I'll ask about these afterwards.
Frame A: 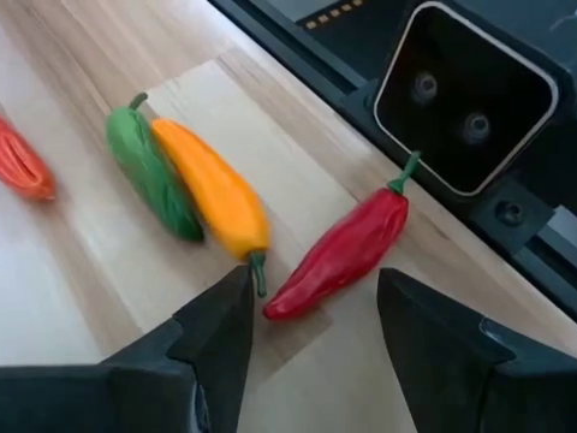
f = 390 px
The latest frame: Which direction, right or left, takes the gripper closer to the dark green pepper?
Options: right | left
left

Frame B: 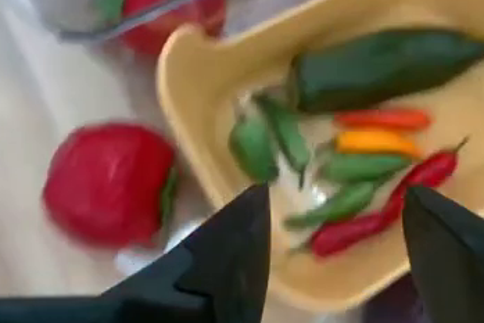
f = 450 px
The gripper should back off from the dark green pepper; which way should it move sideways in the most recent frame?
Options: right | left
left

